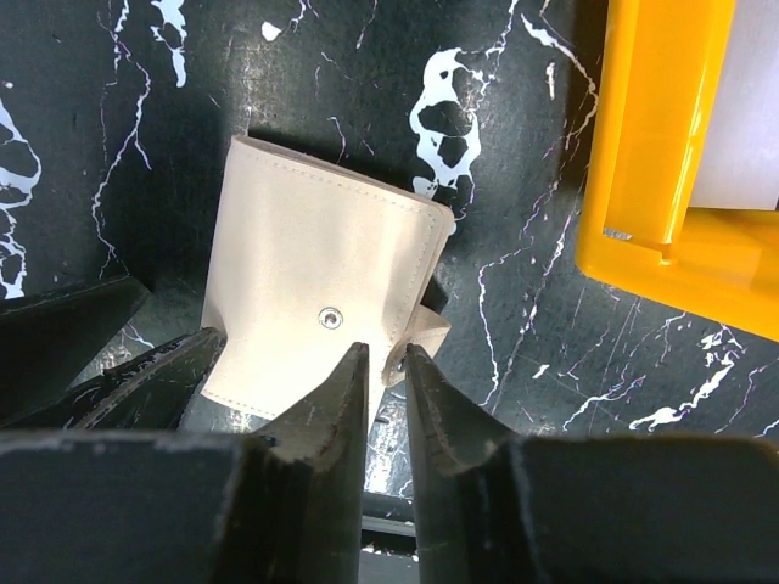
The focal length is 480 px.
Q1. right of the claw: the small orange tray near <633, 146>?
A1. yes

Q2. How far from the tips of my gripper is the credit cards near <745, 110> in centimeters? Digits only.
A2. 13.0

Q3. can u tell if the snap stud near <330, 318> is left or right of gripper
A3. left

Q4. The small orange tray near <633, 146> — how far ahead of the fingertips along the approach axis in centimeters? Digits only.
A4. 3.1

